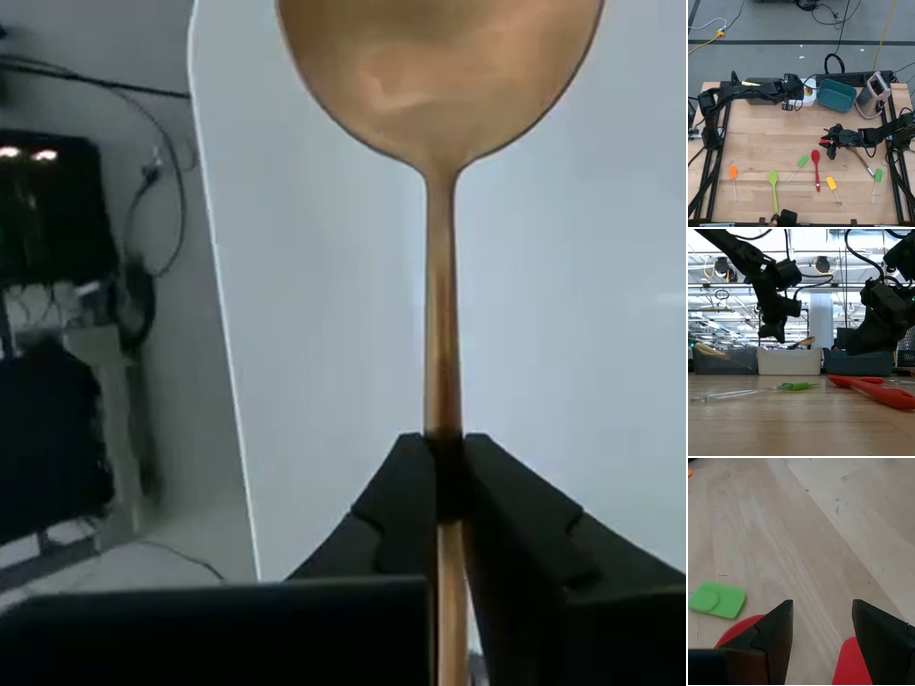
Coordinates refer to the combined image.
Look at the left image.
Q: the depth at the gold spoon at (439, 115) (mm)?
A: 101 mm
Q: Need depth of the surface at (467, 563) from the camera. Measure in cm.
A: 9.0 cm
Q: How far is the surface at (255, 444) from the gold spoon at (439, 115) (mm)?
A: 106 mm
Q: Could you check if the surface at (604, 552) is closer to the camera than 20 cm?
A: yes
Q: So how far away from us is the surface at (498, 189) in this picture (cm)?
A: 18.8 cm
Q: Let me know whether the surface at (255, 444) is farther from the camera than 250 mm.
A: no
